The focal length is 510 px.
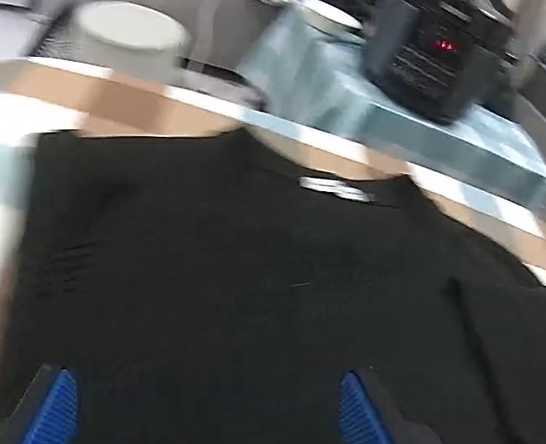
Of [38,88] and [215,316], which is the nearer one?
[215,316]

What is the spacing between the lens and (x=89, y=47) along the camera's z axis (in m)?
1.148

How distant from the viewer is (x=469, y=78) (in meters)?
0.973

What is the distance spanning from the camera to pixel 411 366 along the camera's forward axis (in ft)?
1.135

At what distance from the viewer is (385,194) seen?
0.521 metres

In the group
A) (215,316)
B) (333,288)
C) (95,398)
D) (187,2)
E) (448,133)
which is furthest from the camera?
(187,2)

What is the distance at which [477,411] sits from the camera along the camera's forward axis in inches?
13.38

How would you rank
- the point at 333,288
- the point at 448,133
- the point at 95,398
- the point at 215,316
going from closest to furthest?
1. the point at 95,398
2. the point at 215,316
3. the point at 333,288
4. the point at 448,133

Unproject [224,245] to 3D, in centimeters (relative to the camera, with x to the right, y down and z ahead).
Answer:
(-3.4, 1.6, 36.1)

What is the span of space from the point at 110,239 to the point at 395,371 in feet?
0.698

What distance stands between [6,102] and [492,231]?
546 millimetres

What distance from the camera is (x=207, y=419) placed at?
10.01 inches

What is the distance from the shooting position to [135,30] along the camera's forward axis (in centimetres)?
124.7

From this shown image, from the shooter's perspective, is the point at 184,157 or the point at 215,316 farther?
the point at 184,157

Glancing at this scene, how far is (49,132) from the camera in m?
0.387

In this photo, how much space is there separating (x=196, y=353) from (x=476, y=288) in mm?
274

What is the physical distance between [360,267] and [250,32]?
122.6 centimetres

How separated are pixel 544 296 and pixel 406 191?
0.605 feet

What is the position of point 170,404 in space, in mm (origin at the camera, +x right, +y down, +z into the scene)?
(-52, 96, 251)

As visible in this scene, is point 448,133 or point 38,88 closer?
point 38,88

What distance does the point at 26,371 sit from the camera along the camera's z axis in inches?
8.96

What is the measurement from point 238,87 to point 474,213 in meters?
1.093

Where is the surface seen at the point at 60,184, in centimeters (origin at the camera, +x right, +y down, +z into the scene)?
(-15.1, -2.8, 34.2)
